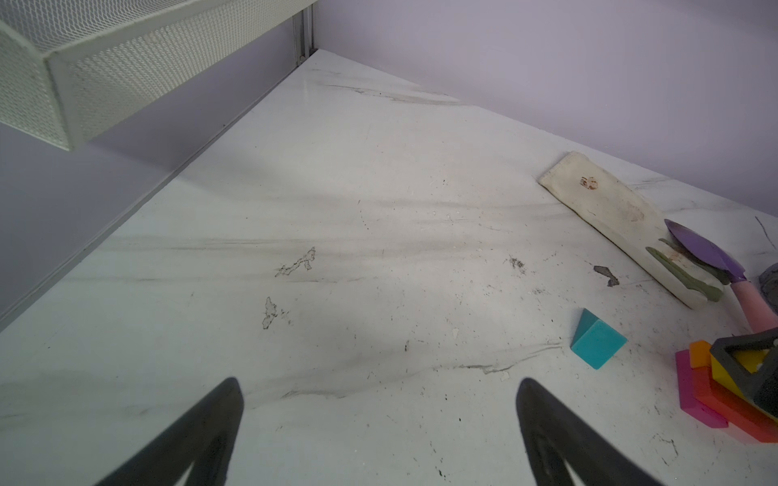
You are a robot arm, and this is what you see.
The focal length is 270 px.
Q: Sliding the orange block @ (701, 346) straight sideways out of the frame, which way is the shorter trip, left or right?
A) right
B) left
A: A
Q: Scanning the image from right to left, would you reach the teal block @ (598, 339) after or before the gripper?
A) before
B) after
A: A
